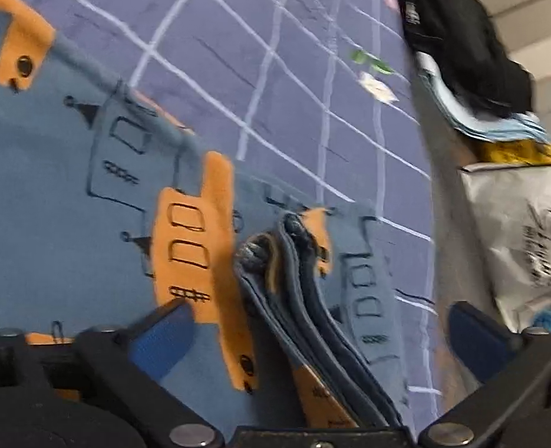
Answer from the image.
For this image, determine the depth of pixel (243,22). 9.7 in
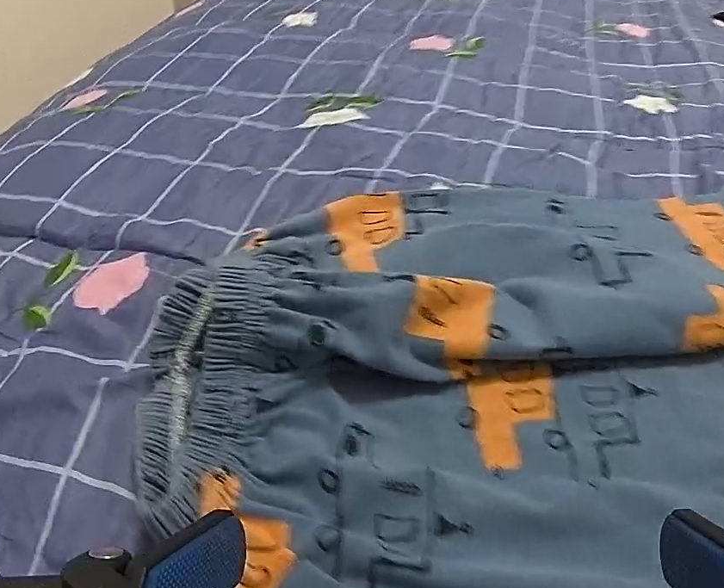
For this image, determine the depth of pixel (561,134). 18.4 in
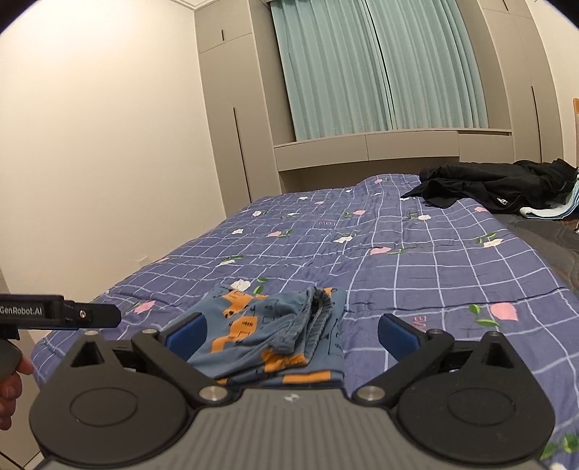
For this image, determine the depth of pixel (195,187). 75.3 in
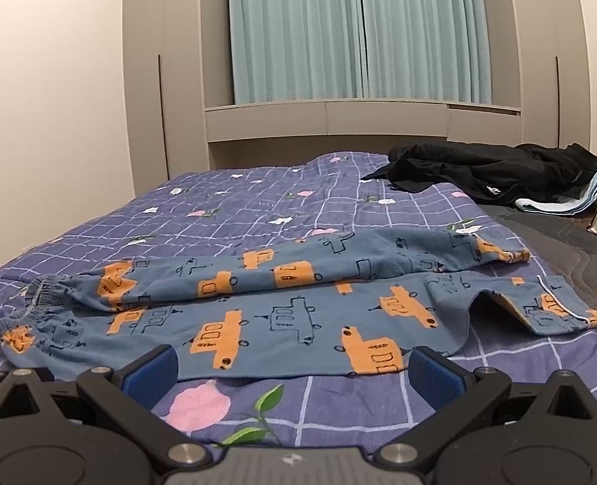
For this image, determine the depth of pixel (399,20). 78.7 in
